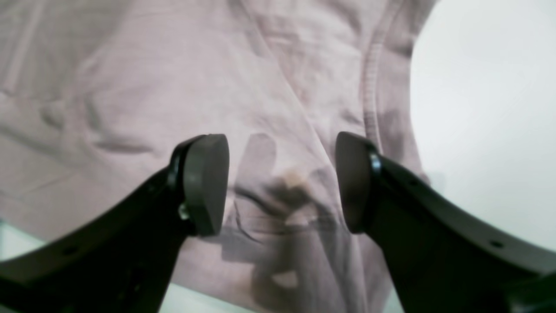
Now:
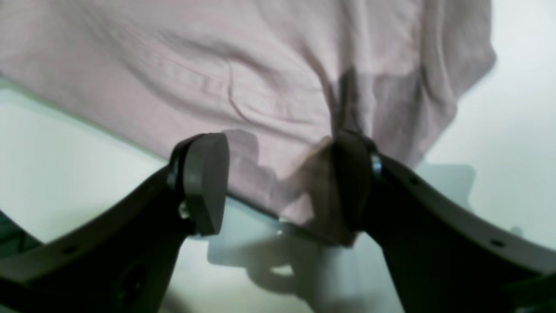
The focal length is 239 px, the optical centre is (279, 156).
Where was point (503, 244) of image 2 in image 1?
on the gripper
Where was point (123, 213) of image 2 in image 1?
on the gripper
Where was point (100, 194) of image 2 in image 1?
out of view
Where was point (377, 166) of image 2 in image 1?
on the gripper
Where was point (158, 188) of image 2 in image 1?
on the gripper
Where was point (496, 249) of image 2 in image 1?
on the gripper
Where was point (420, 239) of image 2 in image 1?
on the gripper
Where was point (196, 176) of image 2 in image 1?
on the gripper
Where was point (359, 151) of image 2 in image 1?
on the gripper
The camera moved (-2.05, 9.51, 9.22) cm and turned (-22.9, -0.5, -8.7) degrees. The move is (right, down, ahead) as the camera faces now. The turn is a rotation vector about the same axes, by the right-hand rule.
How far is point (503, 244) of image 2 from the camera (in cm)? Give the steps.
Same point in image 1: it moves with the camera, so can't triangulate
Estimated depth ≈ 5.0 cm
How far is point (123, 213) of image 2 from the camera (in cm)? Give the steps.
Same point in image 1: it moves with the camera, so can't triangulate
Estimated depth ≈ 6.4 cm
